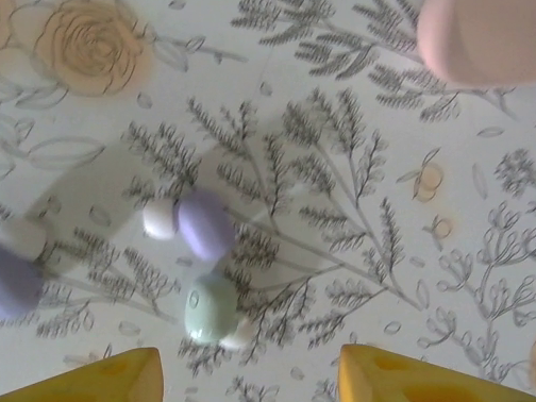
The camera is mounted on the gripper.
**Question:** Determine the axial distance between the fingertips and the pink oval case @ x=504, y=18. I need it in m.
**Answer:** 0.062

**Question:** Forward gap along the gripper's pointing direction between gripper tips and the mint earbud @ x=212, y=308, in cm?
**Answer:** 3.6

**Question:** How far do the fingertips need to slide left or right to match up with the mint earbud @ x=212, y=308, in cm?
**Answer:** 1.2 left

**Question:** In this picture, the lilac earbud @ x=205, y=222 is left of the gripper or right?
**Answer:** left

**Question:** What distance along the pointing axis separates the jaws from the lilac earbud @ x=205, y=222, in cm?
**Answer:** 3.7

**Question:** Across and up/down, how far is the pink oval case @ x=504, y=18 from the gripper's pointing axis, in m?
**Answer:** 0.074 right, then 0.071 up

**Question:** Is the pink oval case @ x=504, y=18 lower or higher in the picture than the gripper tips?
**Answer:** higher

